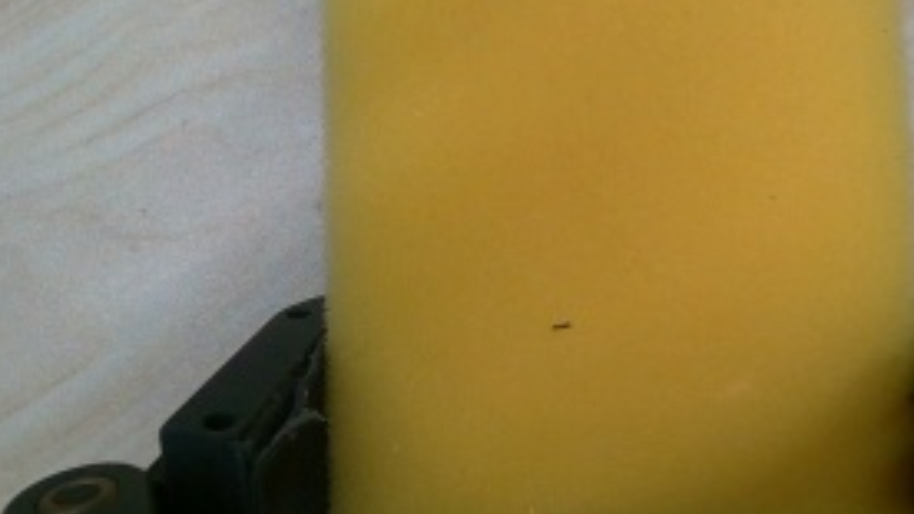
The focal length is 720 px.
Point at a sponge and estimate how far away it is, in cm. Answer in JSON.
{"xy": [627, 310], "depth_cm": 7.8}
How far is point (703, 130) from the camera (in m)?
0.08
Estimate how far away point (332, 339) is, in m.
0.08
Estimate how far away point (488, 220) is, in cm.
7.9
